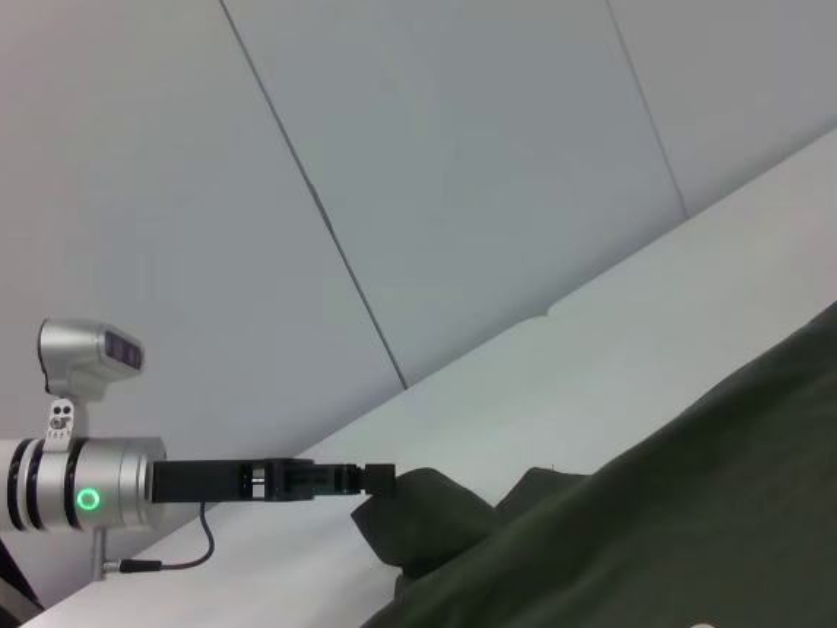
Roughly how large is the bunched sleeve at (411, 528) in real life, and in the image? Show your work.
Real size ≈ 7.6 cm
Edges: (377, 554), (467, 488)
Size in pixels = √((467 - 377)² + (554 - 488)²) = 112 px
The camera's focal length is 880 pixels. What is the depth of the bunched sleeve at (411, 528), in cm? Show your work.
Depth = focal length · real size / size in pixels = 880 · 7.6 / 112 = 59.7 cm
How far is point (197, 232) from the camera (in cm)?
81.4
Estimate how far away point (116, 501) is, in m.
0.476
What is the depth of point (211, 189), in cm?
81.3
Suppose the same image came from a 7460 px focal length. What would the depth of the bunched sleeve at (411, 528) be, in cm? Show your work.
Depth = focal length · real size / size in pixels = 7460 · 7.6 / 112 = 506.2 cm
